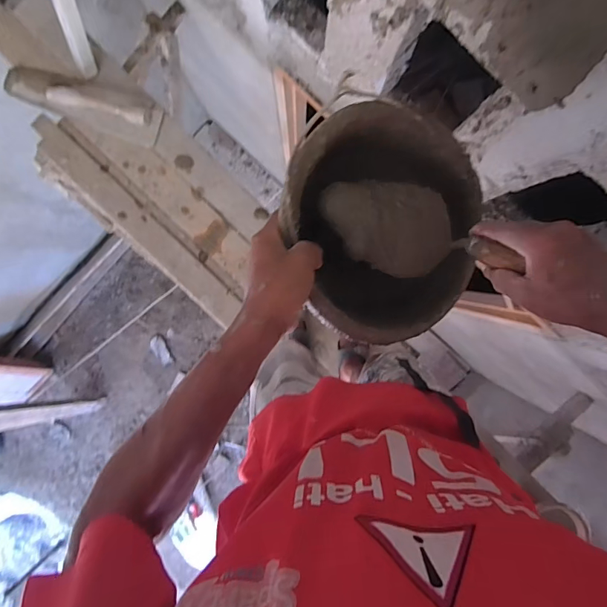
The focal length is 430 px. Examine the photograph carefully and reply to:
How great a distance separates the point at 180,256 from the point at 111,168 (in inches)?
14.25

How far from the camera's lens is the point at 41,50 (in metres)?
1.391

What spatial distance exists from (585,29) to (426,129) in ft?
0.598

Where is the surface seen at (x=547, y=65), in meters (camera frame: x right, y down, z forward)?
(0.290, -0.284, 0.496)

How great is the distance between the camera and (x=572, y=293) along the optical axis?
35.0 centimetres

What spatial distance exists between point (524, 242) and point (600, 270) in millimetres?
66

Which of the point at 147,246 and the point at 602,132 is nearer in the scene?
the point at 602,132

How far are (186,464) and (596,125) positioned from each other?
23.29 inches

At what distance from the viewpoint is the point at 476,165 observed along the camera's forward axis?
2.602 ft

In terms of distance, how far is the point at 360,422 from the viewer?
48.6 centimetres

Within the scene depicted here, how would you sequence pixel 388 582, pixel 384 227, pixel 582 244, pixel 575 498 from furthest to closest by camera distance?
pixel 575 498 > pixel 384 227 > pixel 582 244 > pixel 388 582

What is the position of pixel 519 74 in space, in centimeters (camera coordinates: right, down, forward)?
(28.2, -29.8, 54.3)

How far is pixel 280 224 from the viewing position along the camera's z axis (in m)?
0.406

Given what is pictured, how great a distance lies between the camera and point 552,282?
353 mm

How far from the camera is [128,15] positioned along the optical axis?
6.020ft

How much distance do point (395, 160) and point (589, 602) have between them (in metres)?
0.442

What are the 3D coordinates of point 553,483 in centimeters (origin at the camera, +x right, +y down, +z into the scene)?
(121.3, 86.9, 205.2)

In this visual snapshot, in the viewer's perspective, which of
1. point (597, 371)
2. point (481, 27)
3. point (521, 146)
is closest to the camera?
point (481, 27)

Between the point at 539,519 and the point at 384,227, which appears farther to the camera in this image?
the point at 384,227

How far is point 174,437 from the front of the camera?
35.6 cm

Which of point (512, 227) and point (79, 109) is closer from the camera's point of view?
point (512, 227)

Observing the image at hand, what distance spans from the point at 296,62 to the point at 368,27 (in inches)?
16.70

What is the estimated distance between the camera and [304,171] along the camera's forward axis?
1.322ft
